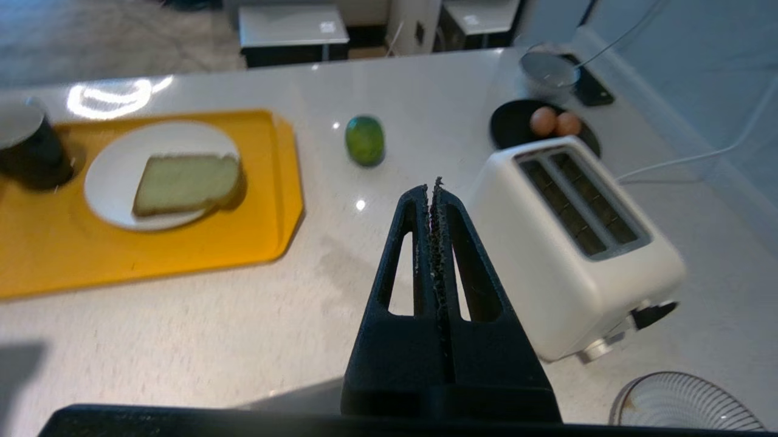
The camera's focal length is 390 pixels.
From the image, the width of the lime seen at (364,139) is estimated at 6.2cm.
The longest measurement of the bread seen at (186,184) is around 13.9cm.
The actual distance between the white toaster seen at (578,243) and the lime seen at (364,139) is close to 33.8cm.
